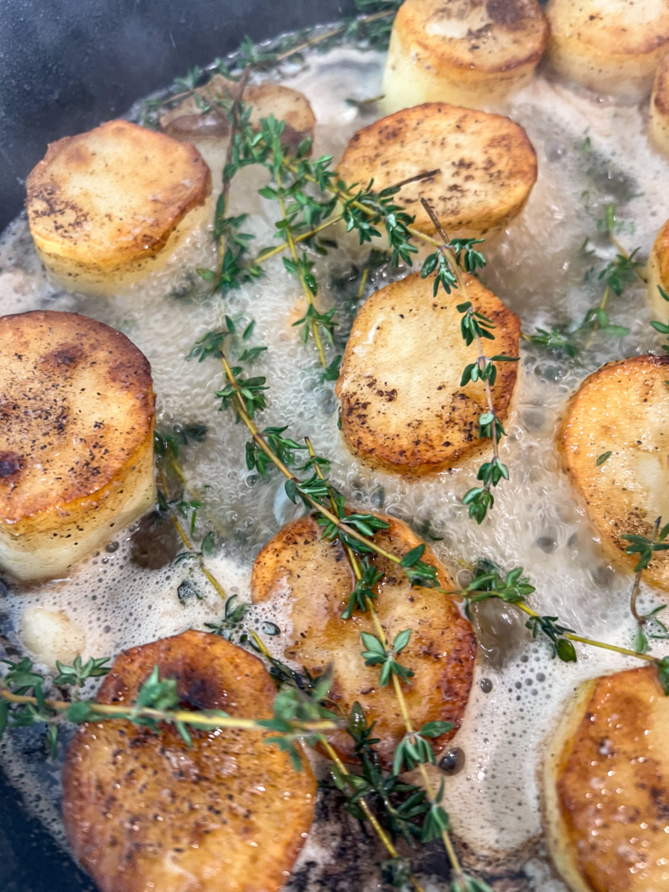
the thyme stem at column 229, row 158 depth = 233mm
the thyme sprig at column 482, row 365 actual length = 59mm
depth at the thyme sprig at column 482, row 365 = 188mm
